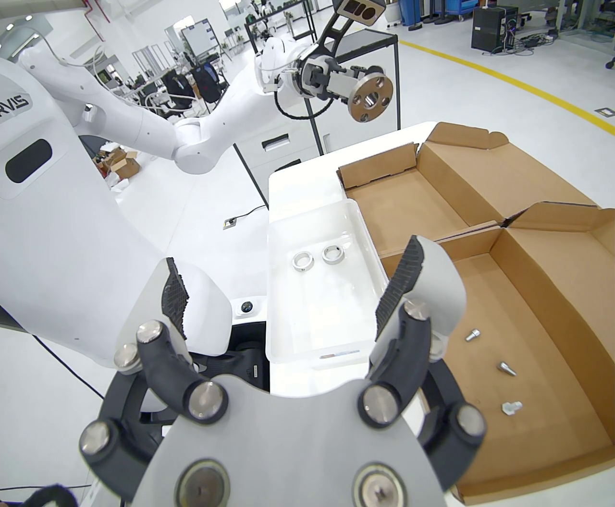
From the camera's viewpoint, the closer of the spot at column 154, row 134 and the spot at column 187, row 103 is the spot at column 154, row 134.
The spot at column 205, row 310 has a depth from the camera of 46.0 cm.
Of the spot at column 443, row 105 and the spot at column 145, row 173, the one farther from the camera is the spot at column 145, row 173.
